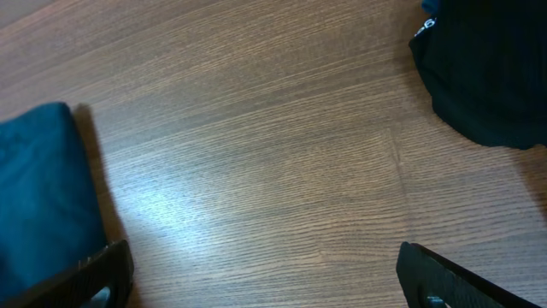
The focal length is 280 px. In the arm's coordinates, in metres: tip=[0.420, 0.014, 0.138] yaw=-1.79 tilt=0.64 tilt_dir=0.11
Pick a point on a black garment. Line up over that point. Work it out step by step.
Black garment: at (479, 51)
Going straight down, the gripper lands at: (312, 222)
Offset right in the image ~ 0.127 m
Offset up in the image ~ 0.126 m
Image right, in the arm's axes = (cos(yaw), sin(yaw)) = (cos(-1.79), sin(-1.79)) = (-0.217, -0.976)
Image up, in the arm's axes = (-sin(yaw), cos(yaw)) = (0.976, -0.217)
Move = offset right * image right + offset up * image up = 0.127 * (-0.217, -0.976) + 0.126 * (0.976, -0.217) = (0.095, -0.151) m
New position = tip + move = (0.420, 0.014) + (0.095, -0.151) = (0.515, -0.137) m
Distance to move = sqrt(0.095**2 + (-0.151)**2) = 0.178 m
Lined up already (within 0.02 m)? 0.178 >= 0.02, so no
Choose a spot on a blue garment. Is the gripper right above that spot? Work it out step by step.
Blue garment: at (52, 232)
Going straight down, the gripper lands at: (312, 222)
Offset right in the image ~ -0.281 m
Offset up in the image ~ -0.018 m
Image right, in the arm's axes = (cos(yaw), sin(yaw)) = (cos(-1.79), sin(-1.79)) = (-0.217, -0.976)
Image up, in the arm's axes = (-sin(yaw), cos(yaw)) = (0.976, -0.217)
Move = offset right * image right + offset up * image up = -0.281 * (-0.217, -0.976) + (-0.018) * (0.976, -0.217) = (0.043, 0.278) m
New position = tip + move = (0.420, 0.014) + (0.043, 0.278) = (0.463, 0.292) m
Distance to move = sqrt(0.043**2 + 0.278**2) = 0.281 m
Lined up (within 0.02 m)? 0.281 >= 0.02, so no
